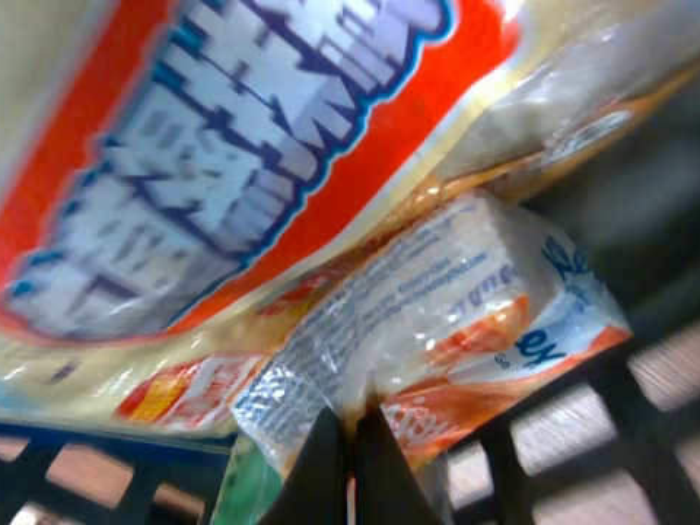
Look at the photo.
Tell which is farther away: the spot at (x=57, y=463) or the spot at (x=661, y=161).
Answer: spot at (x=57, y=463)
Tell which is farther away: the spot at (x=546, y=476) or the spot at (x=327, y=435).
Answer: spot at (x=546, y=476)
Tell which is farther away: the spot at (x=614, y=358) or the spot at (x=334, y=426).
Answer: spot at (x=614, y=358)
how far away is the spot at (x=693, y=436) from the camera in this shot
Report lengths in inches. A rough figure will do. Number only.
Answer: 4
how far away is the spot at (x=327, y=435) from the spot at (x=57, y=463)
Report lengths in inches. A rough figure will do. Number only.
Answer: 5
